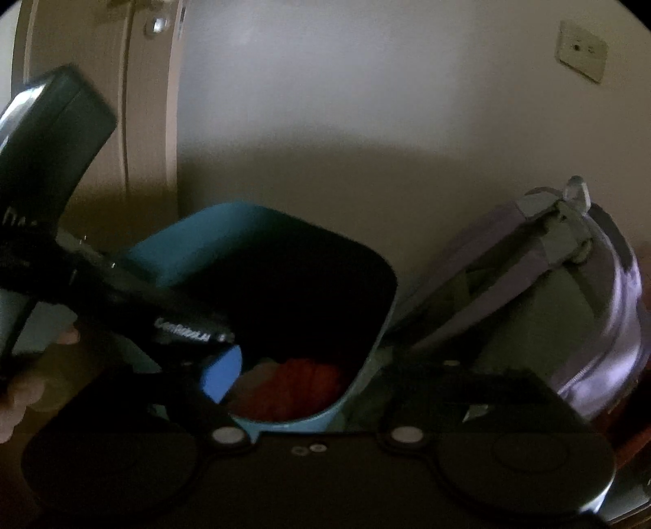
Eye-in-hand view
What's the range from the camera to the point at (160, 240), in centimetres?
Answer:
It's roughly 25.5 centimetres from the lens.
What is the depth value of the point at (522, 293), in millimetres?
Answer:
Close to 246 millimetres.
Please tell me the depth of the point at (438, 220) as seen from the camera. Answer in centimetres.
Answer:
Approximately 47.5 centimetres.
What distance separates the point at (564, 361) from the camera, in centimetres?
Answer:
Looks like 17.8 centimetres.
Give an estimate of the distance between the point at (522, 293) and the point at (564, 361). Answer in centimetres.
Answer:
~8.6 centimetres
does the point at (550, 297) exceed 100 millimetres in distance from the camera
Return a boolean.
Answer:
true
